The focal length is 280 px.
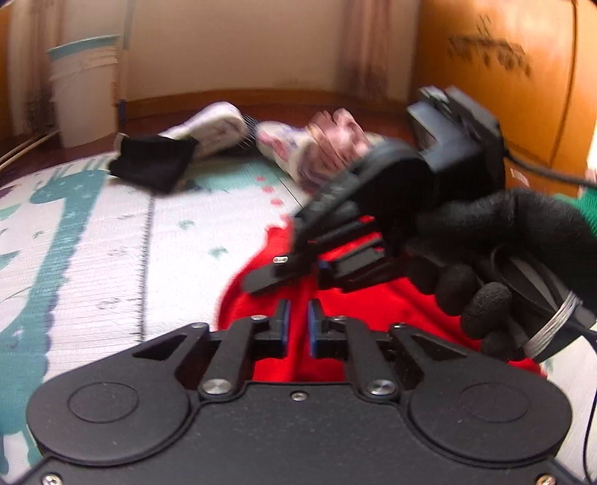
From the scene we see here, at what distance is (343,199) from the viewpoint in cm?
14.5

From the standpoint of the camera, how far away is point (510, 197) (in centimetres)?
11.5

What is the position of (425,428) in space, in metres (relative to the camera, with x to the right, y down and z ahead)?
(0.026, 0.039, 0.044)

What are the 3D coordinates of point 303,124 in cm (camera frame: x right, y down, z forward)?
(1.8, -46.6, 105.5)

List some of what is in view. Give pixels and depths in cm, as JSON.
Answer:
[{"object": "white bucket", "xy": [86, 90], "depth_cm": 73.9}, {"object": "red garment", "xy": [358, 310], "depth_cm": 29.2}, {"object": "black cloth", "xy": [149, 164], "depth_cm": 50.1}, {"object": "patterned play mat", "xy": [93, 243], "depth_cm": 35.1}]

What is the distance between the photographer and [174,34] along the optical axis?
97.8cm

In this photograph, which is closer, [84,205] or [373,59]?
[84,205]

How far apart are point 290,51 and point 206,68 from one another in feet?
1.488

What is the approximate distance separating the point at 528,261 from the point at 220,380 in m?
0.151

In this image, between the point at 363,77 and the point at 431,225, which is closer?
the point at 431,225

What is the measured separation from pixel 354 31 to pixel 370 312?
150.2 cm

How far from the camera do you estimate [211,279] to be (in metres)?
0.323

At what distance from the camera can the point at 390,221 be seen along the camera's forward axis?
16.4cm

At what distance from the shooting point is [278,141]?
539 millimetres

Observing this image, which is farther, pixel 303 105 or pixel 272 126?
pixel 303 105

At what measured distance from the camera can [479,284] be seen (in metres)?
0.122

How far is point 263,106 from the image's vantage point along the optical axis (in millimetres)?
1312

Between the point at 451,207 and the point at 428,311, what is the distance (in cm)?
18.5
